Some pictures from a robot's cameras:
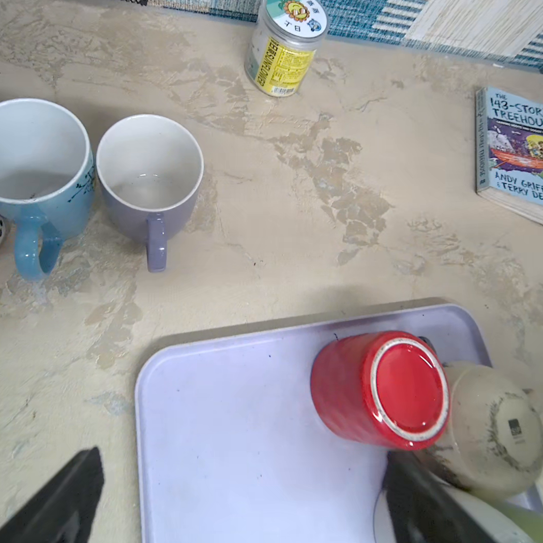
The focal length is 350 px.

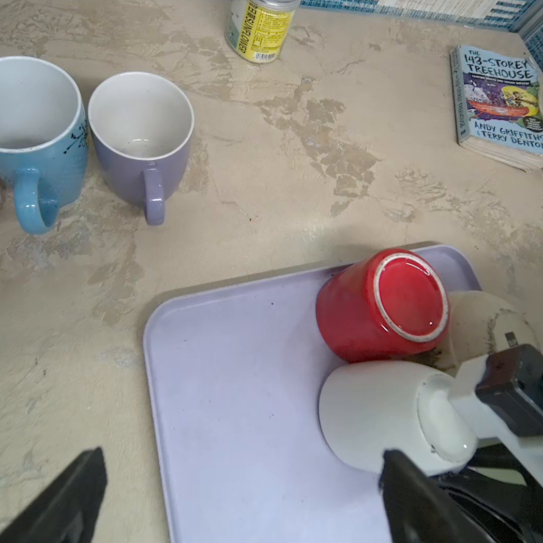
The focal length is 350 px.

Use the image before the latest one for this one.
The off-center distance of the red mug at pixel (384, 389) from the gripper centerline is 11.1cm right.
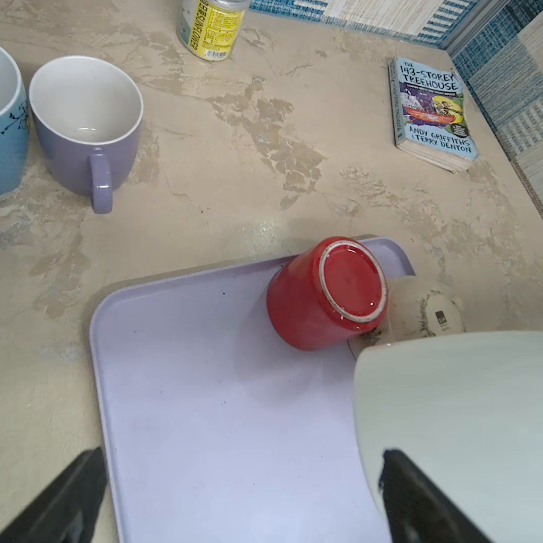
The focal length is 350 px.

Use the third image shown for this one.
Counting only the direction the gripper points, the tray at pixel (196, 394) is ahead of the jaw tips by 15.3cm.
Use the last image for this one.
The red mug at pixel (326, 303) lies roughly 20.4cm from the fingertips.
